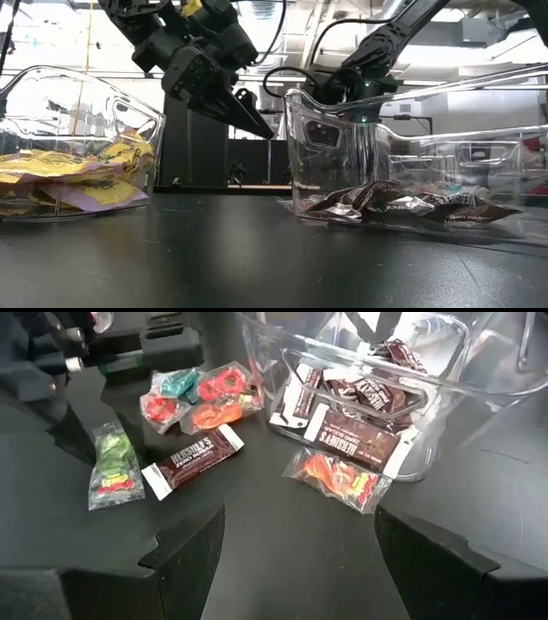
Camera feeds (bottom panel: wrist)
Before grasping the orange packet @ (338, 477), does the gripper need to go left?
nope
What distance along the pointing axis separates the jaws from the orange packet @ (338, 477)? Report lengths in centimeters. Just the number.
9.7
